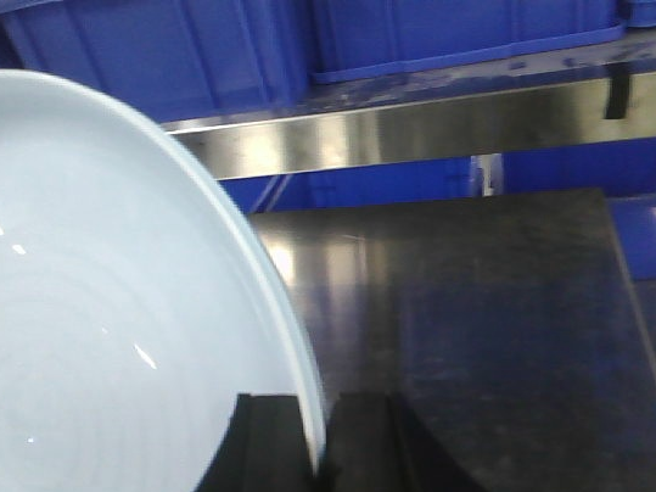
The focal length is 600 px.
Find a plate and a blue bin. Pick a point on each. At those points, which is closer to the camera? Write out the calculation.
Plate: at (106, 298), depth ≈ 16.1 cm
Blue bin: at (369, 37), depth ≈ 71.3 cm
Comparison: 16.1 < 71.3
Closer to the camera: plate
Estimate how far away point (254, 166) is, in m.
0.649
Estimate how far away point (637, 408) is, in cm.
35.7
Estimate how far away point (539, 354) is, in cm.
40.7
